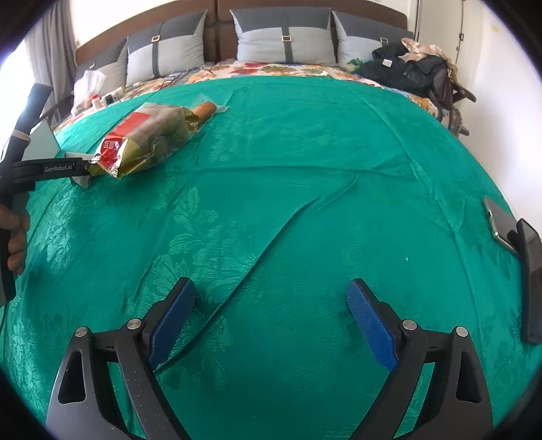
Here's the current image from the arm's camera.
Pixel (x=240, y=380) or pixel (x=391, y=301): which one is farther away from the camera? Tell me briefly.
Answer:
Farther: pixel (x=391, y=301)
Quick one: depth of pixel (x=225, y=287)? Answer in a sentence.
Answer:
It's about 116 mm away.
Measure pixel (x=391, y=301) to pixel (x=428, y=229), straight line. Tell me briefly.
Answer:
Around 78 mm, point to point.
Find out if pixel (x=428, y=229) is farther than 200 mm from the camera
Answer:
no
What is the distance between the camera and pixel (x=371, y=329)? Tell me briefly.
Answer:
75 mm from the camera.
If I'm looking through this camera, how far away is pixel (x=396, y=206)? Answer in a sentence.
Answer:
It's 152 mm away.
